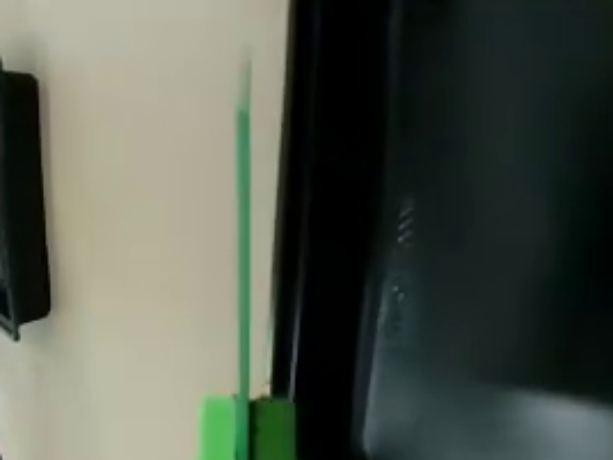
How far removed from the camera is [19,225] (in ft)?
1.680

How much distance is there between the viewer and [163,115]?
1.209 ft

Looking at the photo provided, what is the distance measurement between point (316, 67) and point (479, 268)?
0.072 m

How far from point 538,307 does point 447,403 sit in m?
0.047

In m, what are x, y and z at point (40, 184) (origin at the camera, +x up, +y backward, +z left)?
(0.030, -0.521, 0.176)

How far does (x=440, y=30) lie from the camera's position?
0.731 feet

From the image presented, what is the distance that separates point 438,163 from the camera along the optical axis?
0.229 metres

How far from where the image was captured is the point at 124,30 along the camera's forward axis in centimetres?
39.5

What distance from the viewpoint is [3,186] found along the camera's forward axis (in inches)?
19.75

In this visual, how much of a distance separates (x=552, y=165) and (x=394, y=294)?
0.071m

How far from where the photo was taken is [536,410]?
20.8 centimetres

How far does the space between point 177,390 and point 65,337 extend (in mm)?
161

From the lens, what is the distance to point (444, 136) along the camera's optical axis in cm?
22.6

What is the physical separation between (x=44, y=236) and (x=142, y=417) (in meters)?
0.163

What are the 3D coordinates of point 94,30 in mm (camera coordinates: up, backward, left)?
(109, -426, 114)

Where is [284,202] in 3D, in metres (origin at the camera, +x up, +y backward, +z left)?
(0.008, -0.236, 0.006)

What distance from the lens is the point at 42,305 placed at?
530 mm

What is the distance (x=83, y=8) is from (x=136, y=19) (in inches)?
2.87
